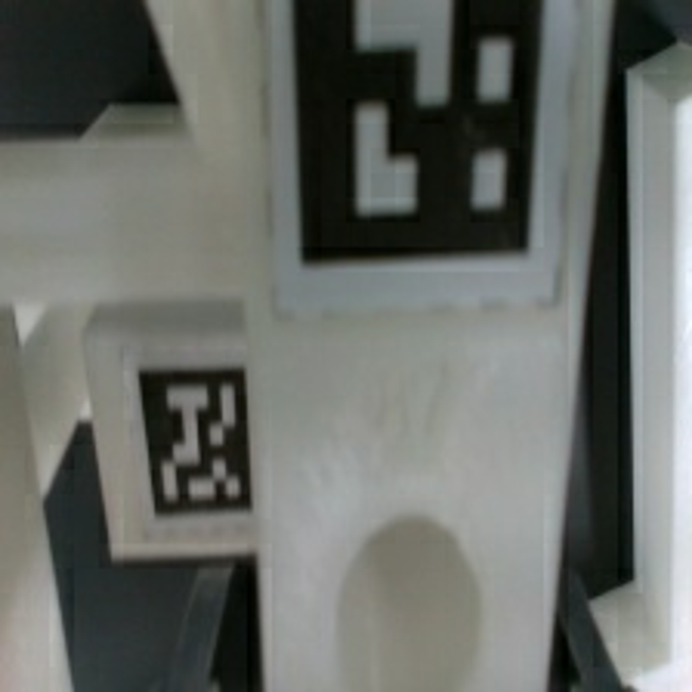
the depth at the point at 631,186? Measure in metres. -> 0.193 m.
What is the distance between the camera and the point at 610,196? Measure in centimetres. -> 19.7 cm.
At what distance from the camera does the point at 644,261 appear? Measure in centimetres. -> 19.3 cm.
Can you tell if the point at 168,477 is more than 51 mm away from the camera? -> Yes.
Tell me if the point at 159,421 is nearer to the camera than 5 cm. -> No.
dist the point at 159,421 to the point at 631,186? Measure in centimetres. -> 18.3 cm.
